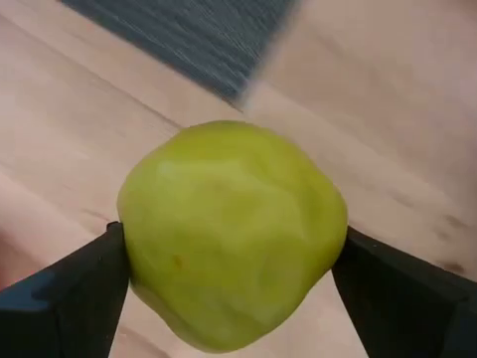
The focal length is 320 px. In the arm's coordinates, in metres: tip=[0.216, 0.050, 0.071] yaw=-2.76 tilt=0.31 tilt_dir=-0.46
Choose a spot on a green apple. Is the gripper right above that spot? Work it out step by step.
Green apple: pixel (230, 234)
Going straight down, the gripper lands at: (234, 235)
Offset right in the picture ≈ 0.001 m
Offset up in the picture ≈ 0.009 m
Picture right, in the arm's axes = (cos(yaw), sin(yaw)) = (cos(-2.76), sin(-2.76)) = (-0.928, -0.372)
Picture up, in the arm's axes = (-sin(yaw), cos(yaw)) = (0.372, -0.928)
Move = offset right × picture right + offset up × picture up = 0.001 × (-0.928, -0.372) + 0.009 × (0.372, -0.928) = (0.002, -0.009) m
Target = tip + move = (0.216, 0.050) + (0.002, -0.009) = (0.218, 0.041) m
Distance to move = √(0.002² + (-0.009)²) = 0.009 m
Lined up (within 0.02 m)? 0.009 < 0.02, so yes
